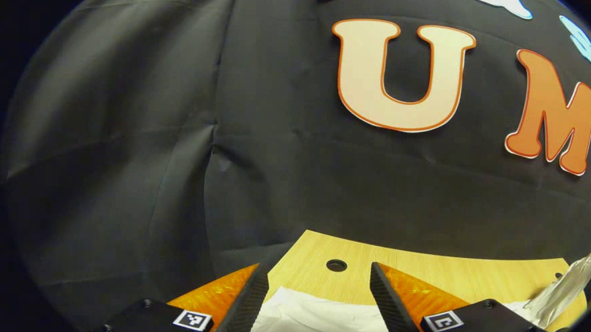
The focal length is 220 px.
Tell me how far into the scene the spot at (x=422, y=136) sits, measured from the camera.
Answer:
~40.6 cm
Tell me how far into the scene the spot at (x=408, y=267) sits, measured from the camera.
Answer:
~44.7 cm
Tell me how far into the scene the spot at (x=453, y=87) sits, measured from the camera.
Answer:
~33.6 cm
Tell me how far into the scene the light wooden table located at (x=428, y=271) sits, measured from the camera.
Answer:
~41.0 cm
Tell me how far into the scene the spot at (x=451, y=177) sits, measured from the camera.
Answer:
~39.9 cm
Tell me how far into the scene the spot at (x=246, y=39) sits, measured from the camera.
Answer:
~45.8 cm
